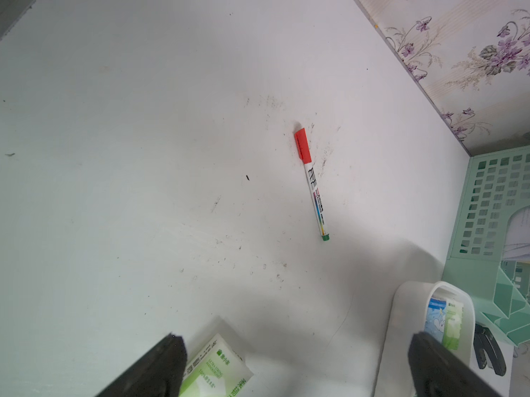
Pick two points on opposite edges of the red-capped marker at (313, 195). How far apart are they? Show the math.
Physical span: about 14.2 cm
Opposite edges: (298, 129), (324, 240)
Apparent span = sqrt((324 - 298)^2 + (240 - 129)^2) = 114 px
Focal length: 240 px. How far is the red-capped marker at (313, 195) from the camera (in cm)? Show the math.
Distance = focal length * physical span / apparent span = 240 * 14.2 / 114 = 29.9 cm
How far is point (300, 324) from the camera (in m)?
0.308
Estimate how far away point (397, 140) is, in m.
0.430
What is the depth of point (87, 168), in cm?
20.4
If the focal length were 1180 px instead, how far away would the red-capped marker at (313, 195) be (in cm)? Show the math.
Distance = focal length * physical span / apparent span = 1180 * 14.2 / 114 = 147.0 cm
